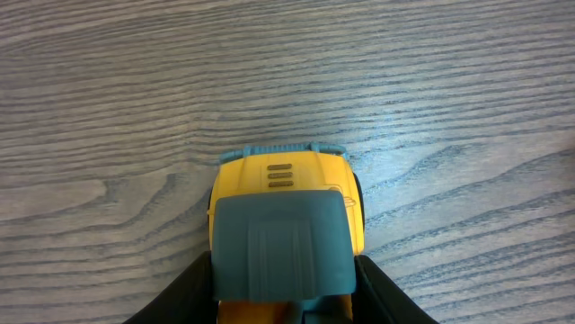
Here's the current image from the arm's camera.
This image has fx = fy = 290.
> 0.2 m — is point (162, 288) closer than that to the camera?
yes
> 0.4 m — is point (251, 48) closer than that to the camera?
yes
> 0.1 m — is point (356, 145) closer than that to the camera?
no
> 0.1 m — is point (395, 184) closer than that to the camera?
no
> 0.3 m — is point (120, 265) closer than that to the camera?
yes
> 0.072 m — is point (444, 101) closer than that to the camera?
no
